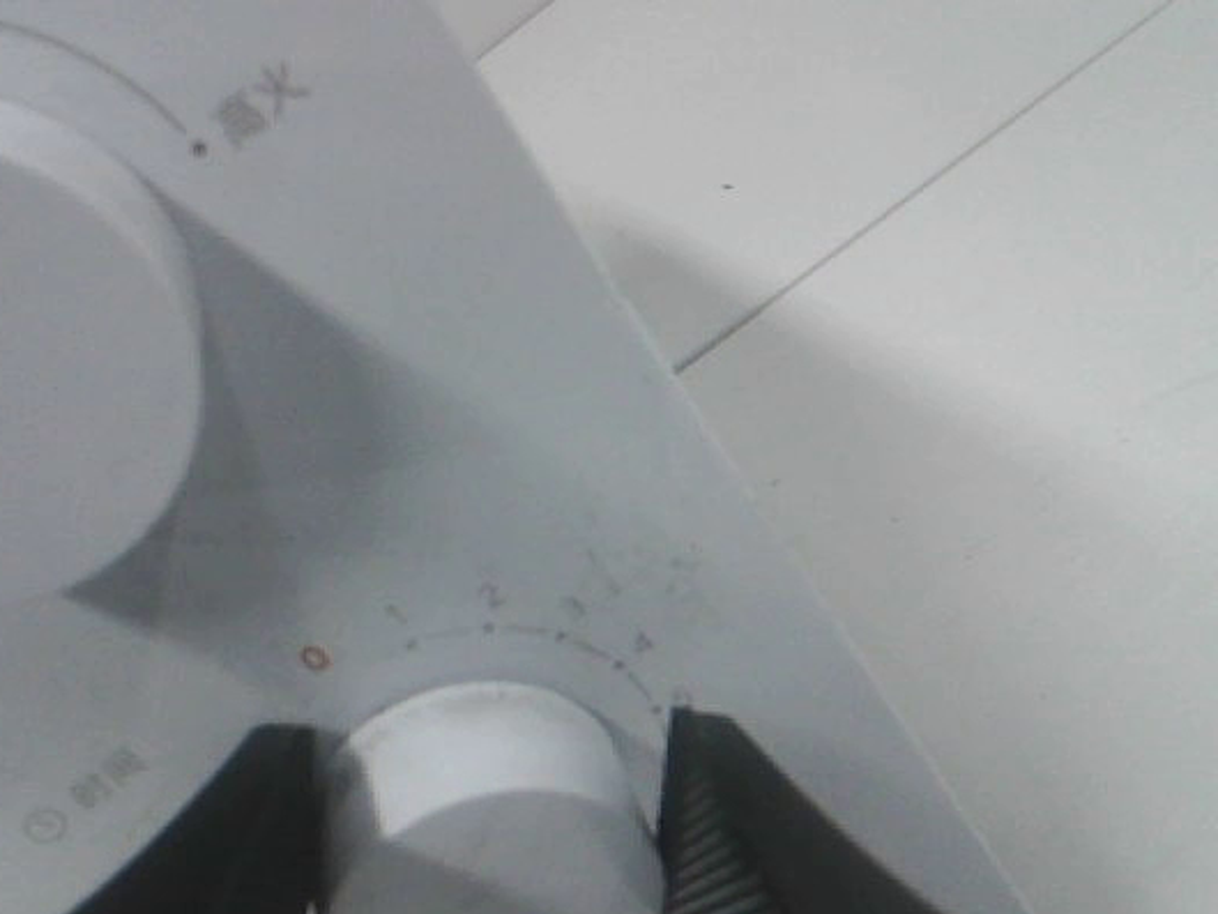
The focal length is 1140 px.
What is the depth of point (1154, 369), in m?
0.288
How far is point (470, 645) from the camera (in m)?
0.128
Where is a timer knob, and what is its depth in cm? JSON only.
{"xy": [477, 887], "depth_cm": 11.1}
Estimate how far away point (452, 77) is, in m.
0.105
